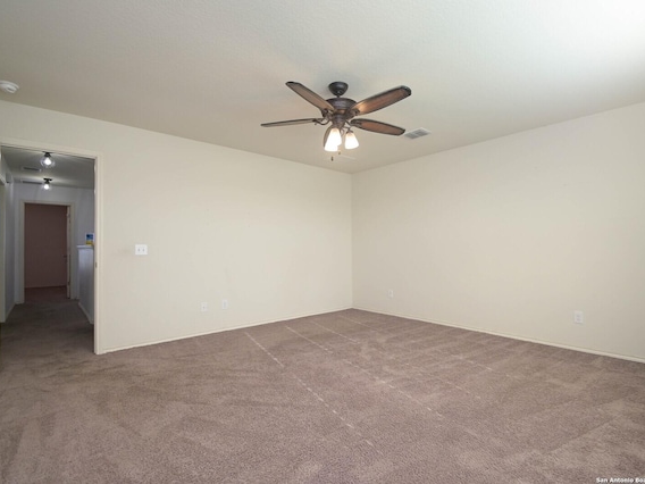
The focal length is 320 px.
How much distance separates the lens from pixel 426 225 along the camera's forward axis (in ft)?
15.7

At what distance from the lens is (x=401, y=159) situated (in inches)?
196

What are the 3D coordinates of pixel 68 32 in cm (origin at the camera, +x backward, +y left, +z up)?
(-207, 160, 132)

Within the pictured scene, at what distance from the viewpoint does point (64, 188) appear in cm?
721

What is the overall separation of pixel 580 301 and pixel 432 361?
5.85 feet

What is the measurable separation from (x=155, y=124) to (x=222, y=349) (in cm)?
261

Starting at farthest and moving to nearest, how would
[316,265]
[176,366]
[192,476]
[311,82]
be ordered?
1. [316,265]
2. [176,366]
3. [311,82]
4. [192,476]

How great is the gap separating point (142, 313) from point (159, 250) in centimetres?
74

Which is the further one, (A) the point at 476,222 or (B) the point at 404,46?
(A) the point at 476,222

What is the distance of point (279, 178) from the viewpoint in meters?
5.00

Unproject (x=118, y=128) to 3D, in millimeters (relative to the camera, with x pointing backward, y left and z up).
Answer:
(-3645, 2266, 1259)

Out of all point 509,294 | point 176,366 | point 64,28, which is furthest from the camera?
point 509,294

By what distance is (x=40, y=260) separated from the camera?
905 centimetres

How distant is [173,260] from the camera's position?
4.02 metres

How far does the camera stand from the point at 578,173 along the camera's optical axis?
133 inches

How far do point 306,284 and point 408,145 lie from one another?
263 cm

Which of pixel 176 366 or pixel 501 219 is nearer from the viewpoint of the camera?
pixel 176 366

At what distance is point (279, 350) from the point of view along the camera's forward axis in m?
3.54

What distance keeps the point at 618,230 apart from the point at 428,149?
2311 millimetres

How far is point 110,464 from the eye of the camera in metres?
1.72

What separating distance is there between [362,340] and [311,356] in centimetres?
82

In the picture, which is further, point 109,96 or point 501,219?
point 501,219

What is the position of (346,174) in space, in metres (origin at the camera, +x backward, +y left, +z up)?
(-5.90, -0.46, 1.24)
